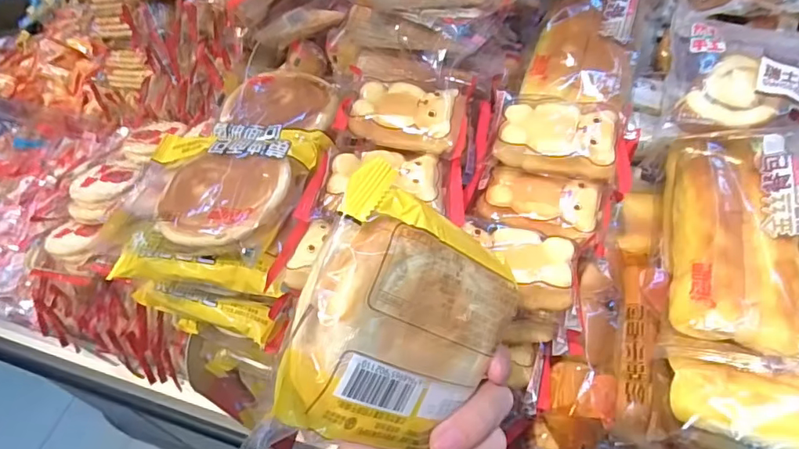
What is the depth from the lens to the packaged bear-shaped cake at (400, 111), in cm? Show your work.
Edges: (341, 105), (466, 127)
Real size across the line of sight ≈ 9.3 cm
Size in the image = √((466 − 341)² + (127 − 105)²) = 127 px
Focal length ≈ 520 px
Depth = focal length × real size ÷ size in the image = 520 × 9.3 ÷ 127 = 38.1 cm
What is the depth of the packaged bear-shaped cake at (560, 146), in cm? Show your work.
Edges: (496, 135), (625, 151)
Real size across the line of sight ≈ 9.1 cm
Size in the image = √((625 − 496)² + (151 − 135)²) = 130 px
Depth = focal length × real size ÷ size in the image = 520 × 9.1 ÷ 130 = 36.4 cm
